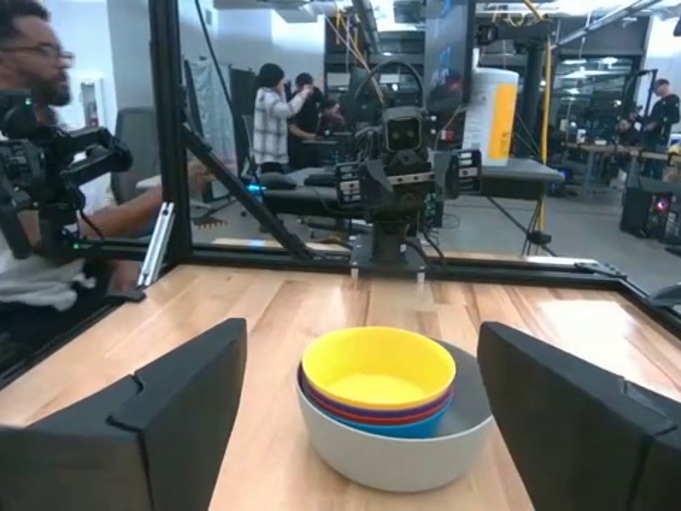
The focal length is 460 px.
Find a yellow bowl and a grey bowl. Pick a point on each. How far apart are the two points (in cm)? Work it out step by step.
Yellow bowl: at (378, 368), depth ≈ 40.4 cm
Grey bowl: at (406, 466), depth ≈ 31.2 cm
Offset across the image ≈ 4.6 cm
Depth offset = 40.4 − 31.2 = 9.2 cm
Straight-line distance = √(offset across the image² + depth offset²) = √(4.6² + 9.2²) = 10.3 cm
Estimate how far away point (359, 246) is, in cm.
87.1
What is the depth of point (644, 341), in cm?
57.4
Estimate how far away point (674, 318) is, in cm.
61.1
